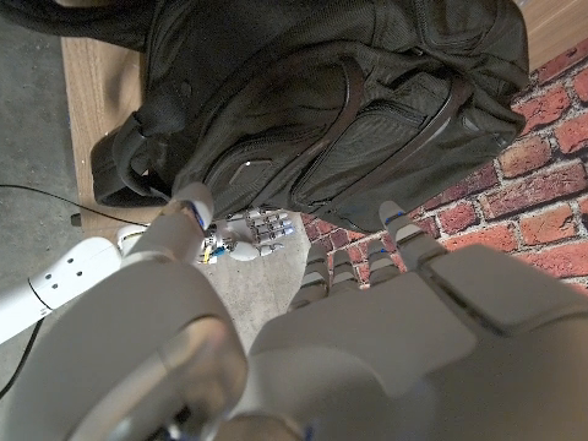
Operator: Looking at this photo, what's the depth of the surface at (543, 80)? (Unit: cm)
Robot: 53.5
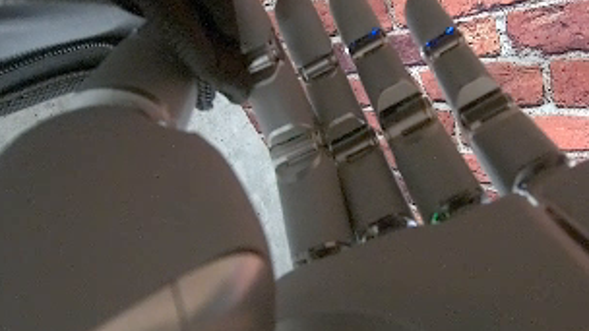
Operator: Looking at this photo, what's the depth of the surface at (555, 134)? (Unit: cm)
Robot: 55.4
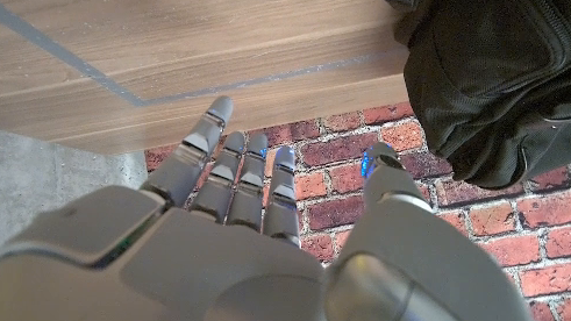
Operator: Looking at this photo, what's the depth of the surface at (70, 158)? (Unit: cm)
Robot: 47.8
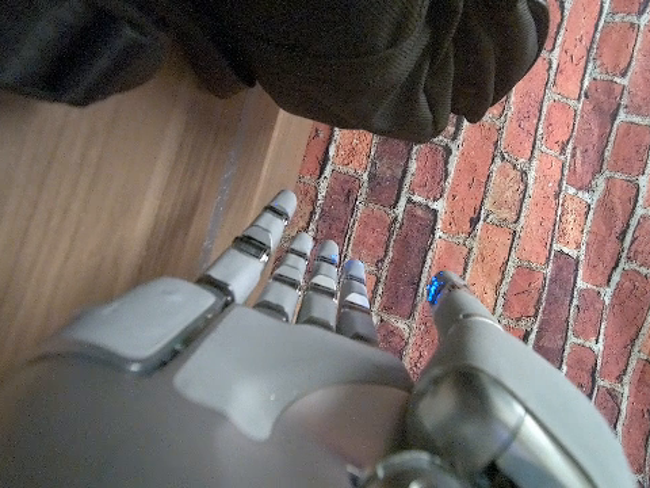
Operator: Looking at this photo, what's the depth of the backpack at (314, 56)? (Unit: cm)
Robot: 11.6
